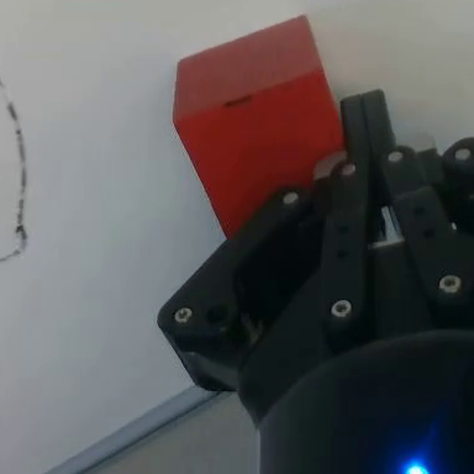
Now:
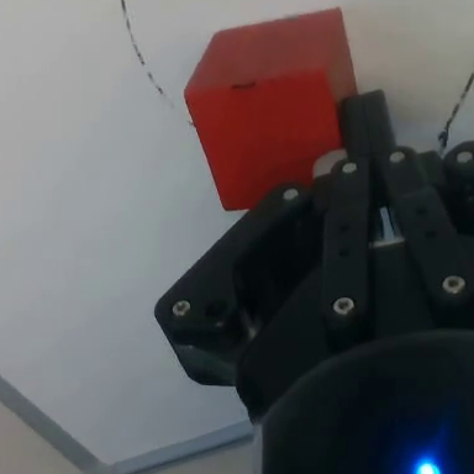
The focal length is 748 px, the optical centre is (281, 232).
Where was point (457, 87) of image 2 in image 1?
[13, 183]
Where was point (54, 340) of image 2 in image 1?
out of view
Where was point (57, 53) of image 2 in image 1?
out of view
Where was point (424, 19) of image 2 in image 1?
out of view
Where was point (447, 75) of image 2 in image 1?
out of view
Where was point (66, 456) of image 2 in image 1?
out of view
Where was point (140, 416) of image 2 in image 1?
out of view
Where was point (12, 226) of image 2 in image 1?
out of view
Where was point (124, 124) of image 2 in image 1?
out of view
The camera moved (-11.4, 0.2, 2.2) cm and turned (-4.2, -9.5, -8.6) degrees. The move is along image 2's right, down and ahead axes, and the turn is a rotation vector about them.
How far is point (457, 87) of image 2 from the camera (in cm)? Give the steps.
Match in image 1: (13, 183)
Lens distortion: small
Corrected for the turn = (13, 183) rotated by (4.2, 9.5, 8.6) degrees = (158, 102)
Shift in x = 158 − 457 = -299 px
Pixels from centre = 158 − 281 = -123 px
Depth = (focal length × move right − pixels from centre × move ahead) / shift = (748 × (-11.4) − (-123) × 2.2) / (-299) = (-8527.2 − (-270.6)) / (-299) = -8256.6 / (-299) = 27.6 cm
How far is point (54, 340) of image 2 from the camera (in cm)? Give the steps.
Match in image 1: out of view, so can't triangulate
Estimated depth ≈ 40.8 cm
